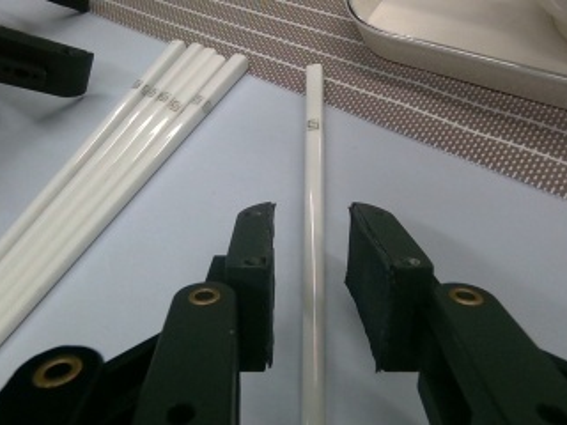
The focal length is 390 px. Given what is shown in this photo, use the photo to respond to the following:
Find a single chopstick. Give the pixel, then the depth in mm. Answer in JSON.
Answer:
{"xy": [312, 177], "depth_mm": 139}

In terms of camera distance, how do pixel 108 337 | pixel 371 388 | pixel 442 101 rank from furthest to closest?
pixel 442 101, pixel 108 337, pixel 371 388

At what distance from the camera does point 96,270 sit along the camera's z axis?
14.1 cm

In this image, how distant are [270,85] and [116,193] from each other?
8.0 cm

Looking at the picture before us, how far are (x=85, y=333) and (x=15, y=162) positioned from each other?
3.88 inches

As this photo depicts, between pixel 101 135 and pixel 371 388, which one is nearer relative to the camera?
pixel 371 388

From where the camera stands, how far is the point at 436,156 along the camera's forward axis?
0.453 ft

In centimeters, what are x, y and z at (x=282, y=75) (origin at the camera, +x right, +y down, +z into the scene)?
(0.0, -6.1, 17.2)

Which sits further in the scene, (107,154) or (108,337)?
(107,154)

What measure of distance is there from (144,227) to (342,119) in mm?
88

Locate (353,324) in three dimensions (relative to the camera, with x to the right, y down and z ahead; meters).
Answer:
(0.021, 0.034, 0.116)

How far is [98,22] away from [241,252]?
0.213 m

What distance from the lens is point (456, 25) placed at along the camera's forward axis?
0.165 metres

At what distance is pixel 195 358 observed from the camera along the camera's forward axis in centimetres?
5.4

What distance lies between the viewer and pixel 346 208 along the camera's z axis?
13.5 cm

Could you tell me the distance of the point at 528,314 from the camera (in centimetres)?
10.8

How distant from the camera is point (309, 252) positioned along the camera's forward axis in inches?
5.04

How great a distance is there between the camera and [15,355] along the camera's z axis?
13.1 cm
